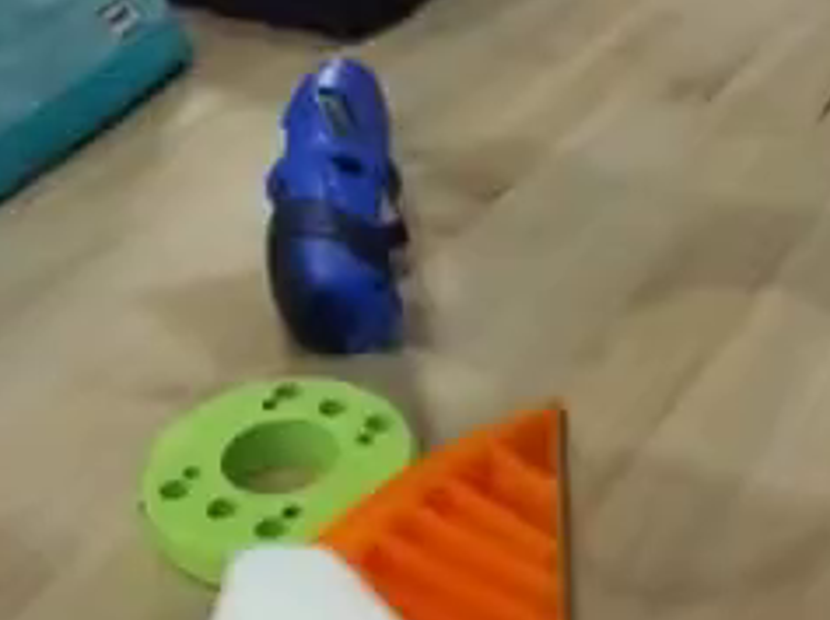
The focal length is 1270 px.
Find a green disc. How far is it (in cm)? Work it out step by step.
Position in the image: (264, 464)
Endpoints: (149, 525), (390, 404)
Span in pixels = √((390 − 149)² + (525 − 404)²) = 270 px
True span ≈ 8.8 cm
Distance = focal length × true span / span in pixels = 1270 × 8.8 / 270 = 41.4 cm
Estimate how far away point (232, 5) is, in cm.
76.5
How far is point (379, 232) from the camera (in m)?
0.510
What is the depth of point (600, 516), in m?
0.423
